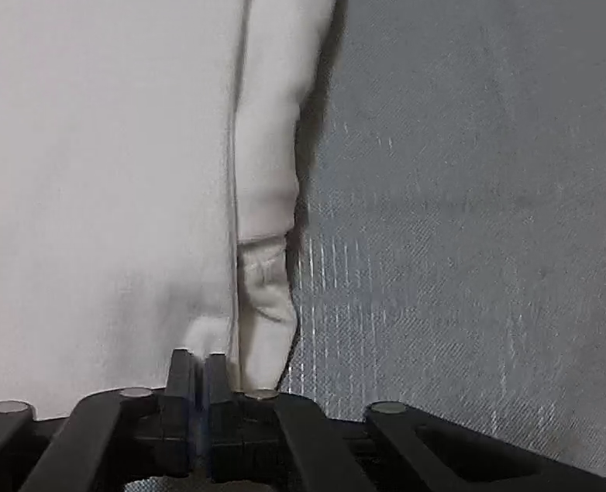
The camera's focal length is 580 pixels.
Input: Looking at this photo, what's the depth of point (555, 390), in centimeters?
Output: 19.2
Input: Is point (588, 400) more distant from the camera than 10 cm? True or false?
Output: true
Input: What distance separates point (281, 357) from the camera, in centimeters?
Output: 19.5
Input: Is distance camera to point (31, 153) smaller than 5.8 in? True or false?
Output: false
